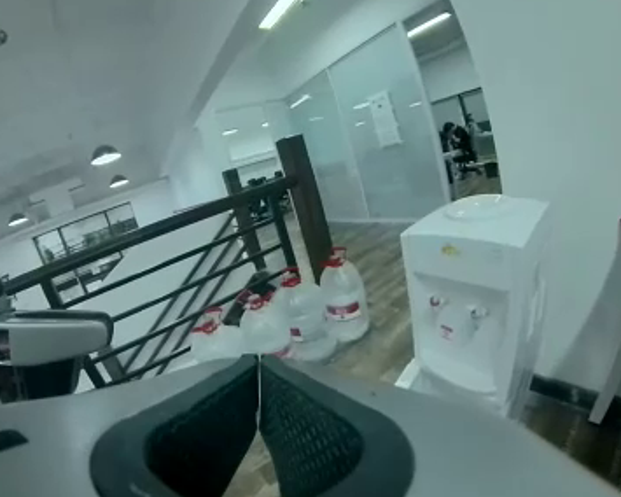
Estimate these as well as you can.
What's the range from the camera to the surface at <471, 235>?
52.9cm

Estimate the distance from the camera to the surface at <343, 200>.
432.3cm

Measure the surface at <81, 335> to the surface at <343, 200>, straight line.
432.2cm

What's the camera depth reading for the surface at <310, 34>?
314.3cm

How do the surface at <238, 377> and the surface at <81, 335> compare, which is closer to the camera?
the surface at <238, 377>

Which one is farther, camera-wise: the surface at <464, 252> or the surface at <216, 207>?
the surface at <216, 207>

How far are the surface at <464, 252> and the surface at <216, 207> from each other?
126.6cm

